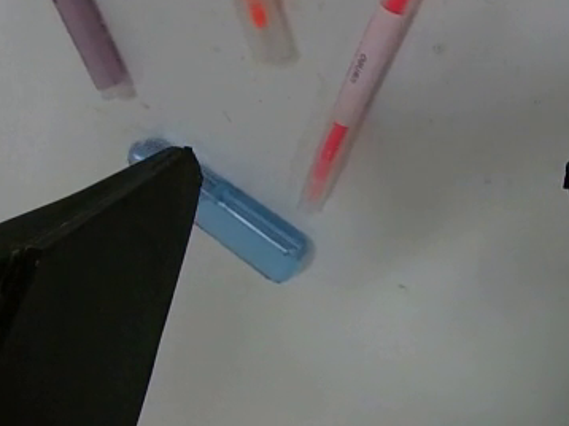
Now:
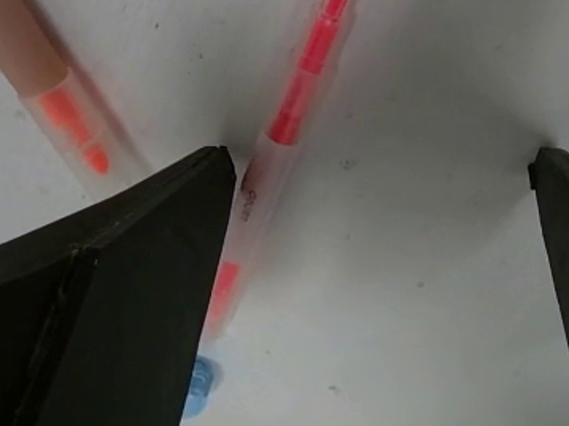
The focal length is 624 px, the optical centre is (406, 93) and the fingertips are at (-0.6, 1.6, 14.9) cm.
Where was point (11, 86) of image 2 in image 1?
out of view
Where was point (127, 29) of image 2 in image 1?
out of view
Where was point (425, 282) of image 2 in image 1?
[490, 176]
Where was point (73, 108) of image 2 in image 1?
out of view
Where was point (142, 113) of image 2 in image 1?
out of view
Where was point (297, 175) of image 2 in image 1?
[399, 50]
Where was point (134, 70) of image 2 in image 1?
out of view
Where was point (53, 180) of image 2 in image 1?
[225, 39]
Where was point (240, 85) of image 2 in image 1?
out of view
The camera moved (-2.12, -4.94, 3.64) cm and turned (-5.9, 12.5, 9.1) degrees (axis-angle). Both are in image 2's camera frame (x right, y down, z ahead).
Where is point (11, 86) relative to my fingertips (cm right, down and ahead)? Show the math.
Match in image 1: out of view, so can't triangulate
Estimated depth ~ 14.3 cm
Right of the camera ~ -9.2 cm
Down from the camera ~ -0.2 cm
From the fingertips = (right, down, depth) - fingertips = (-9.2, -0.2, 14.3) - (-0.6, 1.6, 14.9) = (-8.6, -1.8, -0.6) cm
Between the fingers? no
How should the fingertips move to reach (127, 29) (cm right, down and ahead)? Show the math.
Match in image 1: out of view, so can't triangulate
Estimated depth ~ 13.2 cm
Right of the camera = (x - centre x) * depth / focal length = (127 - 406) * 13.2 / 624 = -5.9 cm
Down from the camera = (y - centre y) * depth / focal length = (29 - 93) * 13.2 / 624 = -1.4 cm
From the fingertips = (right, down, depth) - fingertips = (-5.9, -1.4, 13.2) - (-0.6, 1.6, 14.9) = (-5.3, -3.0, -1.7) cm
Between the fingers? no
